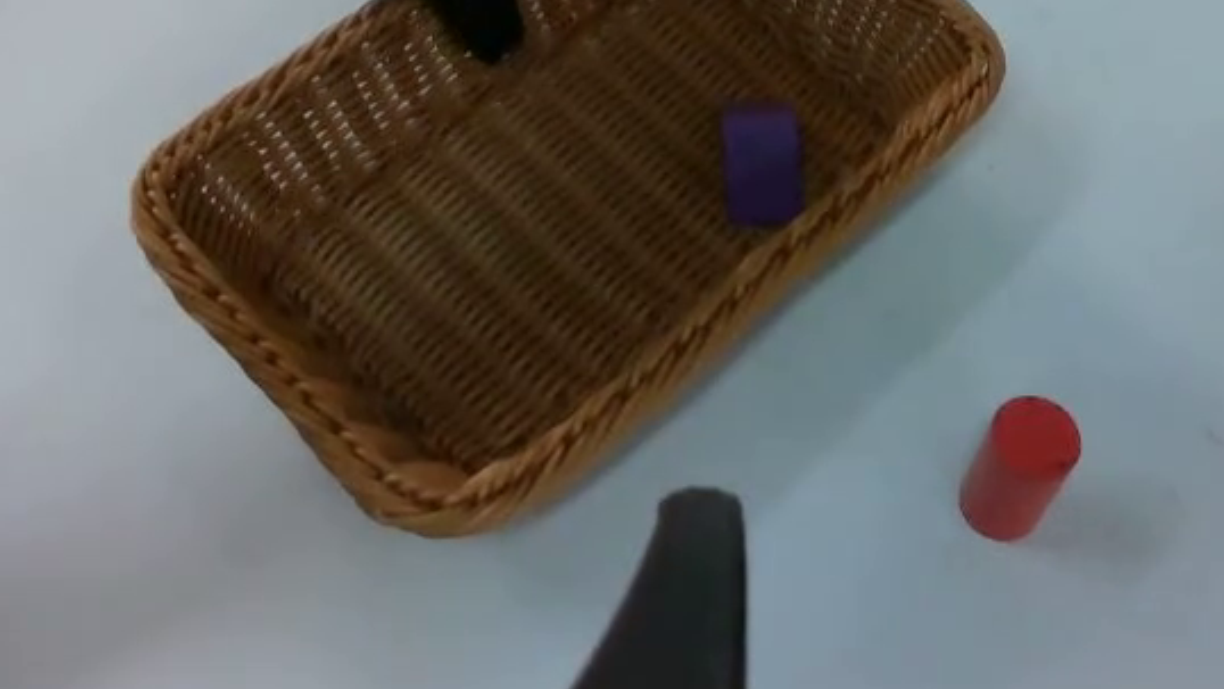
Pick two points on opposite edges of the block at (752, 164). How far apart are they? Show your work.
True span ≈ 3.3 cm
Opposite edges: (721, 166), (805, 162)
Span in pixels = √((805 − 721)² + (166 − 162)²) = 84 px
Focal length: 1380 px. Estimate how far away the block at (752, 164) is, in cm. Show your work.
Depth = focal length × true span / span in pixels = 1380 × 3.3 / 84 = 54.2 cm
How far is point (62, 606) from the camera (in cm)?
47.8
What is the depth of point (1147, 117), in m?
0.597
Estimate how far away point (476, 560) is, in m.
0.488
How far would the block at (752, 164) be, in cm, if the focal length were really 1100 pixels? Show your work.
Depth = focal length × true span / span in pixels = 1100 × 3.3 / 84 = 43.2 cm
